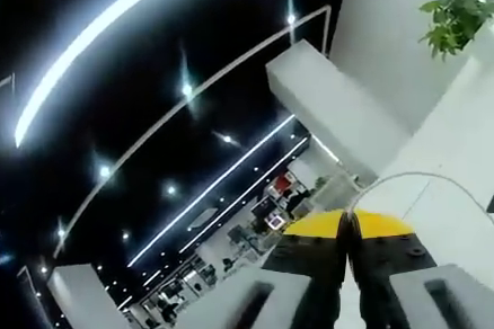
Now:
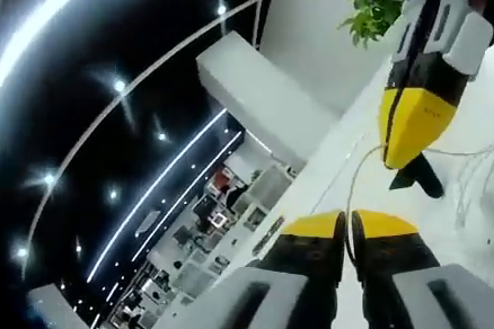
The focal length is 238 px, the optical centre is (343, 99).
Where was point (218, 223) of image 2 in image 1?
[275, 225]
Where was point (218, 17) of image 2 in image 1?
[288, 26]
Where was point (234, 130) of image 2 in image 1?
[299, 136]
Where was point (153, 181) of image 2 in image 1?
[214, 181]
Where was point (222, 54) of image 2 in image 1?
[292, 62]
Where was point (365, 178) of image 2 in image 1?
[457, 199]
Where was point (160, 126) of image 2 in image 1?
[225, 129]
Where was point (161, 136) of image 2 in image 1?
[226, 139]
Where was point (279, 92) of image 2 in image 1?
[349, 102]
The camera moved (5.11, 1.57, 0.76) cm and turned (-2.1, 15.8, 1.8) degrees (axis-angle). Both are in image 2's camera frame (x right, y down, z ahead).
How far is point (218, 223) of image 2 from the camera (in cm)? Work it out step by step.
Same point in image 1: (275, 225)
Lens distortion: too large to triangulate
Depth ≈ 310.6 cm
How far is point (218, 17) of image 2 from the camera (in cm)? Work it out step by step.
Same point in image 1: (288, 26)
Lens distortion: too large to triangulate
Depth ≈ 233.5 cm
